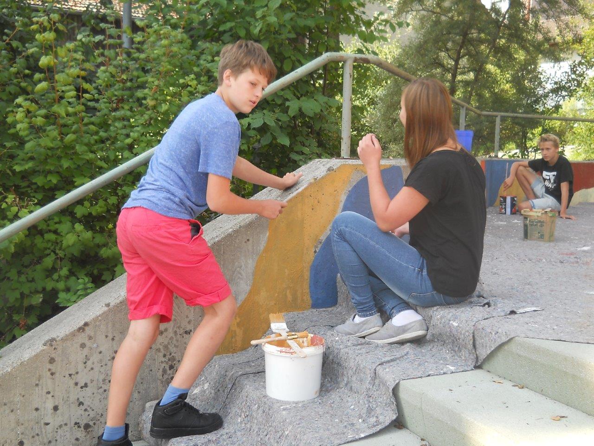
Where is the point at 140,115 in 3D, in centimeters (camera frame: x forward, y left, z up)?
(380, 104, 71)

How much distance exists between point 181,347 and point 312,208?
0.97m

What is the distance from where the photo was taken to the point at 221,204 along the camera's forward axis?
86.8 inches

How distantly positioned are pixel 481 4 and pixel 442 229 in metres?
9.58

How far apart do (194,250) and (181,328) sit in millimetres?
691

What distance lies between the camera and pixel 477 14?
34.9ft

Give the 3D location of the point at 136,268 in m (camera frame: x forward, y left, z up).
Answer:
(2.30, 0.65, -0.18)

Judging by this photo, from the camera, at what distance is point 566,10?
1083 cm

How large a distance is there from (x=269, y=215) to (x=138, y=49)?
2.66 m

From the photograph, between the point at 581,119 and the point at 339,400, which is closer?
the point at 339,400

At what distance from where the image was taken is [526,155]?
33.9ft

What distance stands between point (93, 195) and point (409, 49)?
9073 millimetres

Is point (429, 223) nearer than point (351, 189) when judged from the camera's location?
Yes

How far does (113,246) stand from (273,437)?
2073 millimetres

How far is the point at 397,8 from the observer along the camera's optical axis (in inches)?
430

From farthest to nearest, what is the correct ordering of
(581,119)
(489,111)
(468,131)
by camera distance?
1. (489,111)
2. (581,119)
3. (468,131)

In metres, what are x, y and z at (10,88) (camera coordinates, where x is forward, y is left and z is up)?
(3.77, 1.89, 0.89)

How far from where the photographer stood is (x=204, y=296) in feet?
7.54

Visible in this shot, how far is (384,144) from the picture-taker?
1154 cm

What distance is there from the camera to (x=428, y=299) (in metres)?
2.51

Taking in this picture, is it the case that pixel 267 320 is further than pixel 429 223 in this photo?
Yes

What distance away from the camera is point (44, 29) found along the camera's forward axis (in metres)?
4.32

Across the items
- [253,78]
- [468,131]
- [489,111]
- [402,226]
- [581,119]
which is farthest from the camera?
[489,111]
